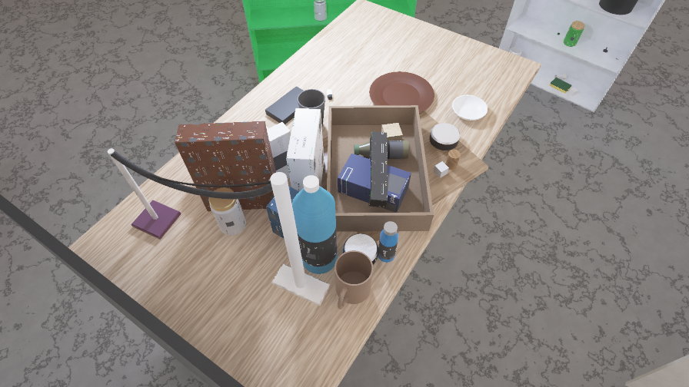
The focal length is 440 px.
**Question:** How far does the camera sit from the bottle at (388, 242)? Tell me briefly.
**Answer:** Approximately 98.9 cm.

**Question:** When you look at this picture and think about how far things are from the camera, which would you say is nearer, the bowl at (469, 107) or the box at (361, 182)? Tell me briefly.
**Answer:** That would be the box.

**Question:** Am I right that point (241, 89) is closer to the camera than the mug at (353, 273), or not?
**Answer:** no

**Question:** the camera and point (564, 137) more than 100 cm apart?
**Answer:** yes

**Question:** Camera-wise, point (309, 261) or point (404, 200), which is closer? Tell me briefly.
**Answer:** Point (309, 261) sits closer.

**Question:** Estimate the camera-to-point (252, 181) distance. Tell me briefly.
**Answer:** The camera is 106.1 cm from point (252, 181).

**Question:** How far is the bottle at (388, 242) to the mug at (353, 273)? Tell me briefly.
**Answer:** They're about 12.7 cm apart.

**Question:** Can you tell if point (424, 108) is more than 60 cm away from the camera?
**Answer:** yes

